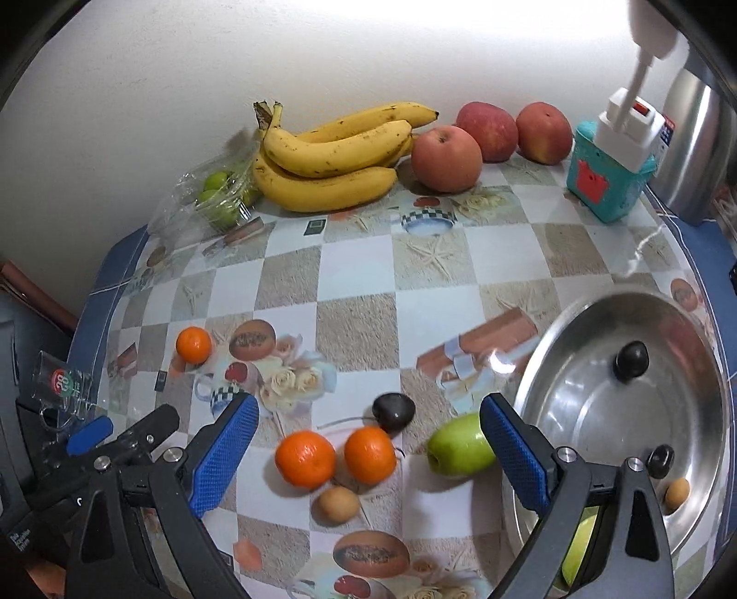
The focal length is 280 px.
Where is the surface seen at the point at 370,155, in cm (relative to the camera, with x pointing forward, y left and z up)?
(24.2, -0.3, 15.7)

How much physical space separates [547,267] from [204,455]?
0.256 m

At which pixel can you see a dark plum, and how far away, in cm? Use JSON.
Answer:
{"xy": [393, 412], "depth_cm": 16.8}

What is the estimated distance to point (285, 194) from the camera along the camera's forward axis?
0.911 ft

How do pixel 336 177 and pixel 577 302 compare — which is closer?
pixel 577 302

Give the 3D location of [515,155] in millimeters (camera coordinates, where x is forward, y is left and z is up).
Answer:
(276, -186, 202)

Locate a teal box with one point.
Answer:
[603, 180]

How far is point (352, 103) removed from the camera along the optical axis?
0.286 metres

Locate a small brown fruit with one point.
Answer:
(677,492)

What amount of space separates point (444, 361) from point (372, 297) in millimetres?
76

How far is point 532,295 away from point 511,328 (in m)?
0.035

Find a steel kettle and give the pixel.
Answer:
[691,138]

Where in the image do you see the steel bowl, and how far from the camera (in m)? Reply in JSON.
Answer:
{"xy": [576, 341], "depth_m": 0.158}

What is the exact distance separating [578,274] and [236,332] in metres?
0.314

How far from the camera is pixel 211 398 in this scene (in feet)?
0.737

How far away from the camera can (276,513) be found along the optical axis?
0.168m

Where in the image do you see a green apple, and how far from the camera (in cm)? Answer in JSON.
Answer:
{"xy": [456, 450], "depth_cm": 13.7}

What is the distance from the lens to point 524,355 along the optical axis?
0.586 feet

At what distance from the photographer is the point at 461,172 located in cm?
22.9

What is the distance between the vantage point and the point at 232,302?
265 millimetres

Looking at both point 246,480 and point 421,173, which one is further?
point 421,173

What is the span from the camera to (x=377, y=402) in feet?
0.572

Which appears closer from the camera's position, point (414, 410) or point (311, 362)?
point (414, 410)
